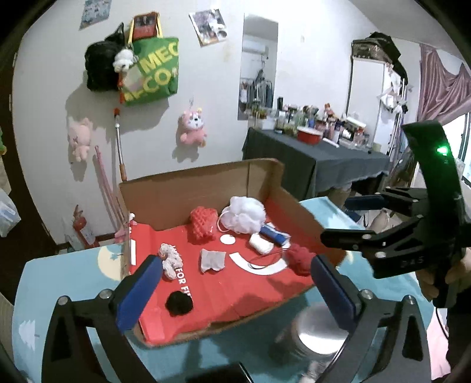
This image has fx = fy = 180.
est. distance the small white roll located at (259,244) to the black pompom located at (179,303): 19.1 centimetres.
est. distance the flat grey-white wipe located at (212,260) to the pale scrunchie located at (170,259): 7.5 centimetres.
est. distance the red knitted ball located at (300,259) to the blue packet located at (275,233): 8.9 centimetres.
est. distance the cardboard box located at (182,188) to the white bath pouf located at (244,214): 13.7 centimetres.
the flat grey-white wipe located at (212,260) span across: 4.3 centimetres.
the small white roll located at (259,244) camera depth: 34.8 centimetres.
the flat grey-white wipe located at (212,260) or the white bath pouf located at (244,214) in front: The flat grey-white wipe.
